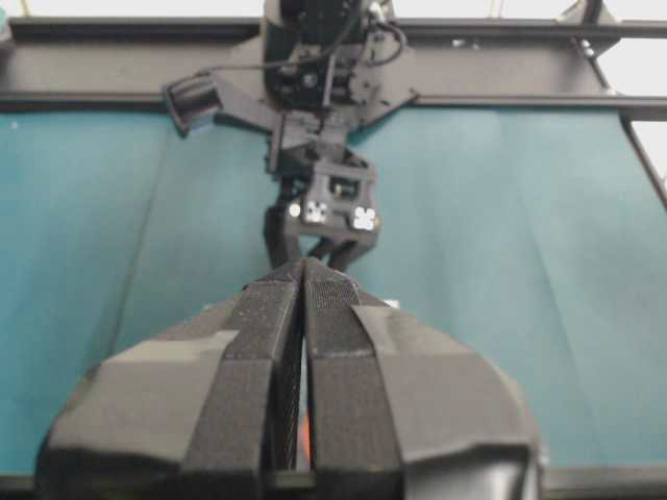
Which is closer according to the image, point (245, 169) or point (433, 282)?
point (433, 282)

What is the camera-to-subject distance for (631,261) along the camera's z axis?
0.537 m

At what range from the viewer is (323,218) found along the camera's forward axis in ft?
1.342

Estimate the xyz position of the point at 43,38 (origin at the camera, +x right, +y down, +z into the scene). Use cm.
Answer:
(-33.9, -25.3, 80.5)

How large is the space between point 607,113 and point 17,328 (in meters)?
0.593

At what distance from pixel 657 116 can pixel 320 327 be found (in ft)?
2.289

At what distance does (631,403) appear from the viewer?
1.454 ft

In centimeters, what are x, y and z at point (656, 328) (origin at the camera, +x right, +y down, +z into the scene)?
(24.7, 6.2, 48.8)

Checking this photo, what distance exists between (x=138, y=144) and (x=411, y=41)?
0.355 meters

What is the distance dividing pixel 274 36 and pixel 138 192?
0.196m

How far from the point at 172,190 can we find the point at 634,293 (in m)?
0.398

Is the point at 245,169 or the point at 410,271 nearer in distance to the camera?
the point at 410,271

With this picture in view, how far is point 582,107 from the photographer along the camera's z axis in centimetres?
68.8

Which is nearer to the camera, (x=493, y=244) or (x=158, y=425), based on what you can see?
(x=158, y=425)

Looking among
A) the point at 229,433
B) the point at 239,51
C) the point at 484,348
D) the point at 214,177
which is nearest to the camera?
the point at 229,433

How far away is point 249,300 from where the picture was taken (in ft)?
0.385

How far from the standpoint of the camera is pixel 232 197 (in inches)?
23.37

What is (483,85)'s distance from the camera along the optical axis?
2.386ft

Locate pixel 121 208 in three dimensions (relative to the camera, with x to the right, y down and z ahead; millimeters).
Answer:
(-176, -32, 584)

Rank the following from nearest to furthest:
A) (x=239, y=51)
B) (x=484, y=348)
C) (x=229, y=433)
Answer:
(x=229, y=433), (x=484, y=348), (x=239, y=51)

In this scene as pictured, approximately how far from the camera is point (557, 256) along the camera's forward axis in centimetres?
54.0

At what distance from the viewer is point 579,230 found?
0.562 metres
